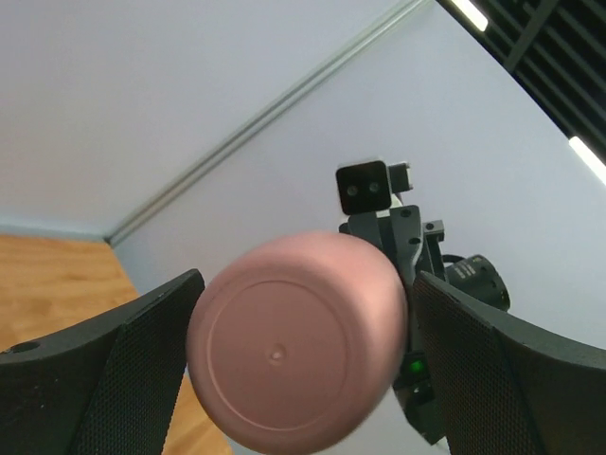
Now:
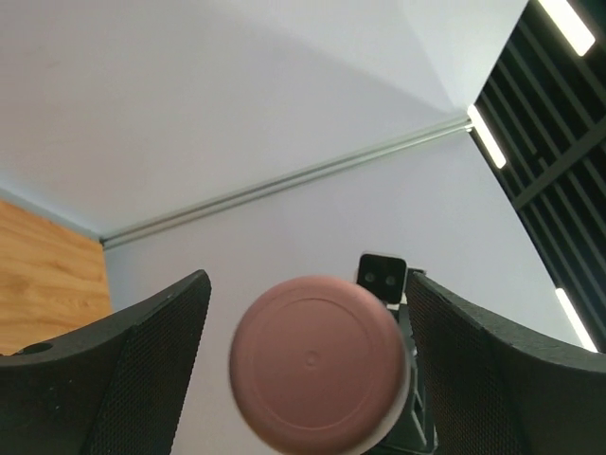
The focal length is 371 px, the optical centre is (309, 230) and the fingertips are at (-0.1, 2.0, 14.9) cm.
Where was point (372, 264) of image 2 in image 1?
[351, 177]
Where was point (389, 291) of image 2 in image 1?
[375, 199]
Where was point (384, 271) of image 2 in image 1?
[366, 180]
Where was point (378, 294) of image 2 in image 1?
[363, 206]
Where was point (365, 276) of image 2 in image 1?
[346, 190]
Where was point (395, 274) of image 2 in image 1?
[377, 179]
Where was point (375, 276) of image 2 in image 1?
[357, 188]
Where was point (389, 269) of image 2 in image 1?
[370, 176]
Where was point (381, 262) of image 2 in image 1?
[359, 171]
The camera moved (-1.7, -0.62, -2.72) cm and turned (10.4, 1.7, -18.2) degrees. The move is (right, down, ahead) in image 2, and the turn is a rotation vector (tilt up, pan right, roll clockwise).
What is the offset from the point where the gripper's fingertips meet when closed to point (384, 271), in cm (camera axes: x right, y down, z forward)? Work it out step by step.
Same point in image 1: (366, 180)
Lens distortion: too large to triangulate
Depth ~ 32.3 cm
Right of the camera = (x - centre x) * depth / focal length = (384 - 309) * 32.3 / 371 = 6.5 cm
Down from the camera = (y - centre y) * depth / focal length = (271 - 230) * 32.3 / 371 = 3.6 cm
From the fingertips = (right, down, depth) - fingertips = (6.5, 3.6, 32.3) - (-0.1, 2.0, 14.9) = (6.6, 1.6, 17.4) cm
Between the fingers? no
